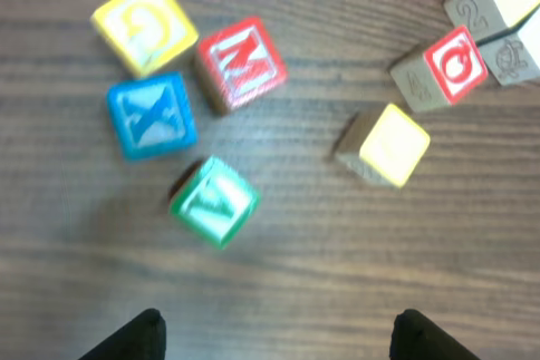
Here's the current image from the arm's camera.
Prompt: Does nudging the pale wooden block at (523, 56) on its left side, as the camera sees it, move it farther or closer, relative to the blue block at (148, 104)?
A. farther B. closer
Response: A

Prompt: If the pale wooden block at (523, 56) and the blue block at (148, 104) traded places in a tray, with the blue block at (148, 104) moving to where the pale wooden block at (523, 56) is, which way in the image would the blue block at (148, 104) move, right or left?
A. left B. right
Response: B

